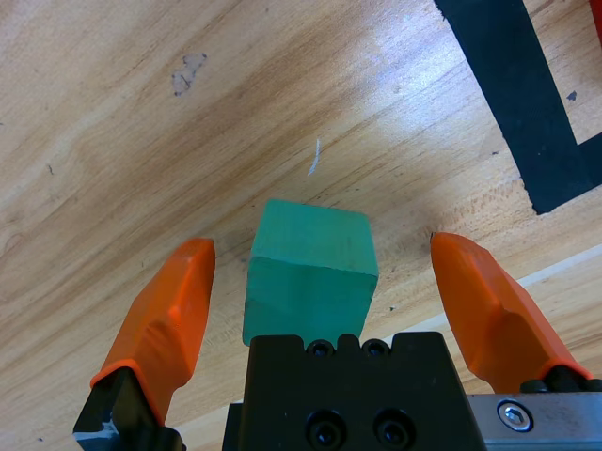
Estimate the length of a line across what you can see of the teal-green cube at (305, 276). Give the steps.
Physical size ≈ 4.0 cm
Endpoints: (248, 270), (375, 284)
Apparent size = √((375 − 248)² + (284 − 270)²) = 128 px
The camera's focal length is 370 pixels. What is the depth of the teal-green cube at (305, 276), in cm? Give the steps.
Depth = focal length × physical size ÷ apparent size = 370 × 4.0 ÷ 128 = 11.6 cm
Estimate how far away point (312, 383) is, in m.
0.071
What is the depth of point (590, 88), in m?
0.120
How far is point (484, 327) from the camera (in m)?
0.100
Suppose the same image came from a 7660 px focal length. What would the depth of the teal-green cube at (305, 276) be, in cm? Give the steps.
Depth = focal length × physical size ÷ apparent size = 7660 × 4.0 ÷ 128 = 239.4 cm
